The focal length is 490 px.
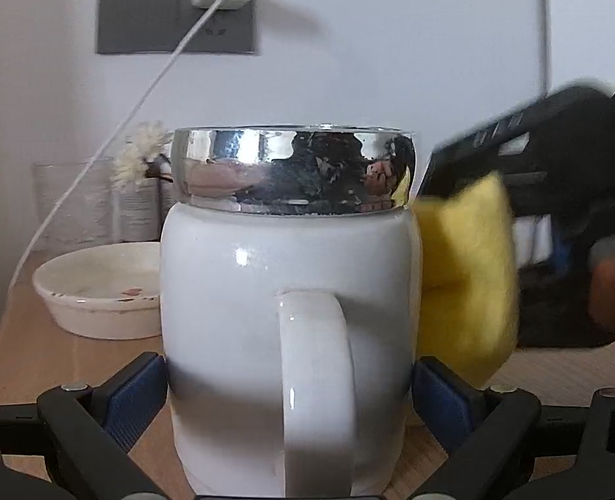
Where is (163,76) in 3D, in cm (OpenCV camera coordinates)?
(-22.3, -27.1, 71.4)

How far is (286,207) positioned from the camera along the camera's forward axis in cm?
11.0

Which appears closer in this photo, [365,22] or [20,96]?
[20,96]

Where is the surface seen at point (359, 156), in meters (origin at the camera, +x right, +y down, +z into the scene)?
(0.012, -0.021, 0.109)

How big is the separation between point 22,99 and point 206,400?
72.3 cm

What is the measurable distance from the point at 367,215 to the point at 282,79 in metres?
0.71

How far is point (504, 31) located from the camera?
870 millimetres

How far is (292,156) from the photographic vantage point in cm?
10.7

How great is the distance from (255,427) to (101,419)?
0.120 ft

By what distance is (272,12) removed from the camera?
2.436ft

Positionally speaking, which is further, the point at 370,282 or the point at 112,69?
the point at 112,69

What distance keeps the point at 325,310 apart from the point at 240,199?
0.03 meters

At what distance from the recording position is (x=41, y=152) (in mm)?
676

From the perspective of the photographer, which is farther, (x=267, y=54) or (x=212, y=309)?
(x=267, y=54)

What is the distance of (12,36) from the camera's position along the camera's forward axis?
61.7cm

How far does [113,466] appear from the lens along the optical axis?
69 mm

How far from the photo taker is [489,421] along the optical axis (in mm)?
86
